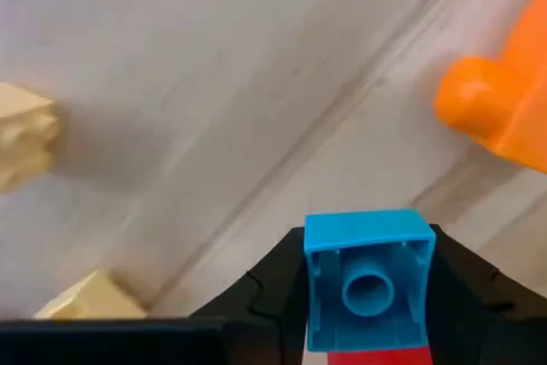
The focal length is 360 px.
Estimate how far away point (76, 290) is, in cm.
15.6
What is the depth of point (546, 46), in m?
0.115
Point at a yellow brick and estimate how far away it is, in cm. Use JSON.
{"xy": [12, 124], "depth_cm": 11.6}
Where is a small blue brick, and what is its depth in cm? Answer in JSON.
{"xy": [370, 248], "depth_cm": 9.2}
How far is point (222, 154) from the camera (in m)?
0.149
